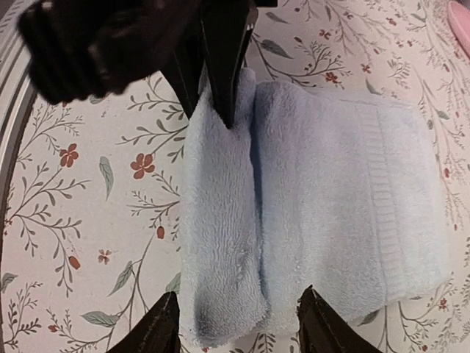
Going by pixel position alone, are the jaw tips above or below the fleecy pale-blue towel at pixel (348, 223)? below
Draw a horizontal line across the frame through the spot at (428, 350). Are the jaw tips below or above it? above
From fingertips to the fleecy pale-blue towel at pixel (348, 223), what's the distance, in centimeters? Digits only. 11
